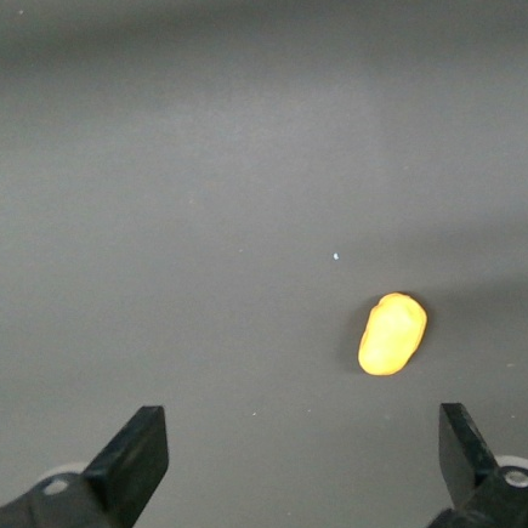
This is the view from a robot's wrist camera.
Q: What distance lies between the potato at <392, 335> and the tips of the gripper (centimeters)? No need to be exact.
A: about 34 cm
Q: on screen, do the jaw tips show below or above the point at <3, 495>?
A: above
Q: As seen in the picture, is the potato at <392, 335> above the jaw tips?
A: yes
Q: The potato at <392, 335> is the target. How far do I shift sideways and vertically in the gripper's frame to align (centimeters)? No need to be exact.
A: 7 cm right, 5 cm down
